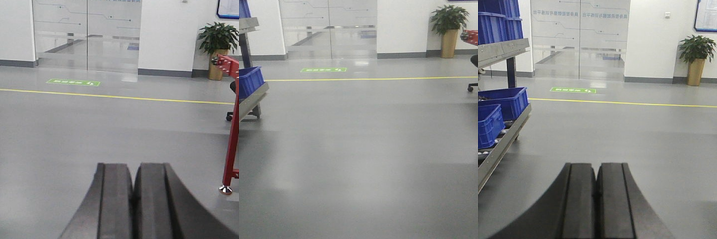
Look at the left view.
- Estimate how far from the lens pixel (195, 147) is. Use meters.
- 2.22 meters
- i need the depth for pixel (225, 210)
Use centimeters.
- 151 centimeters
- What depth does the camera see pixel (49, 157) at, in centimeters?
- 200 centimeters
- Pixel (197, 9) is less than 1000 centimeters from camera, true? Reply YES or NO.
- YES
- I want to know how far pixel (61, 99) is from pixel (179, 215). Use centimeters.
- 325 centimeters
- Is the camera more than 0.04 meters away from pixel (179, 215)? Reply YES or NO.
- YES
